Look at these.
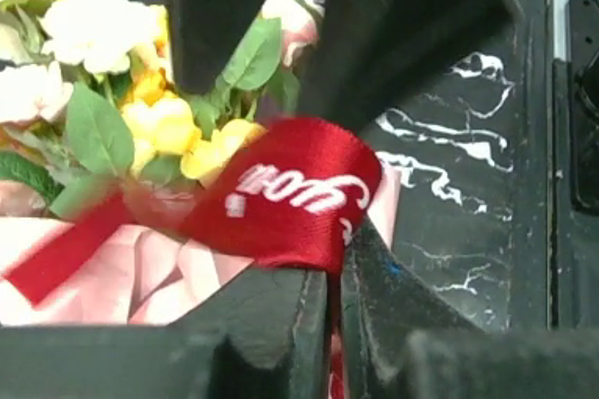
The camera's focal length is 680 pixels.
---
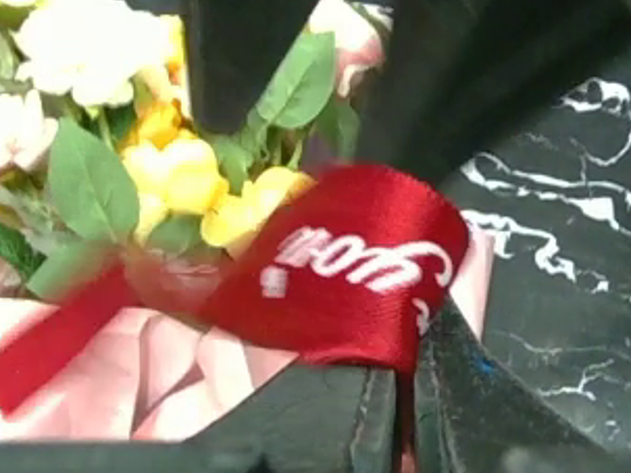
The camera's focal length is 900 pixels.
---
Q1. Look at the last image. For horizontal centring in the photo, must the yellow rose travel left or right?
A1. right

